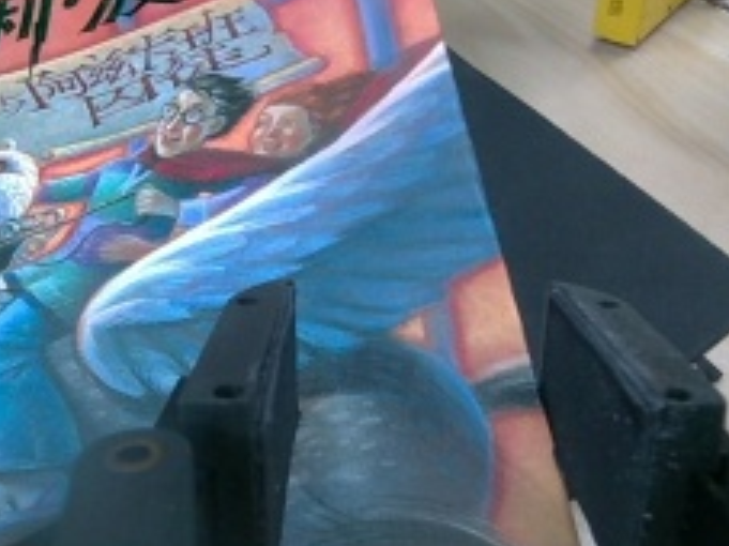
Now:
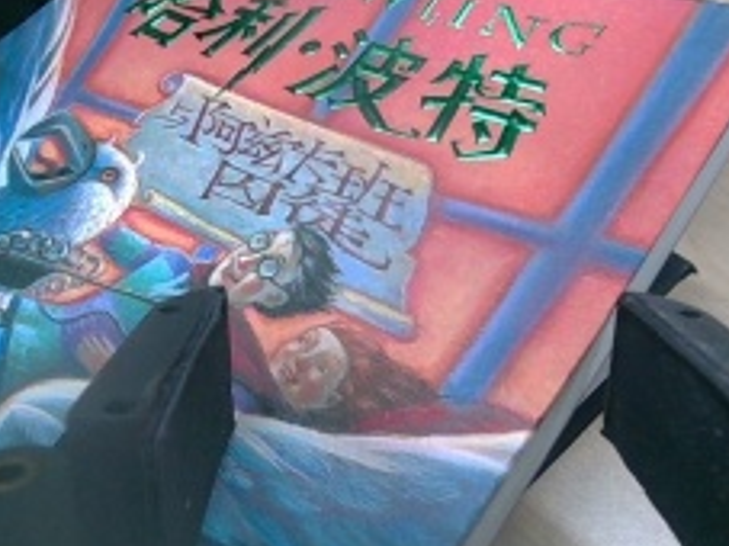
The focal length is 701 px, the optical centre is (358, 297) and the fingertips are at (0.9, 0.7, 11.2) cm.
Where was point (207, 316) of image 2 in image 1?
[283, 306]
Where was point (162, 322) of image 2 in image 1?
[244, 315]
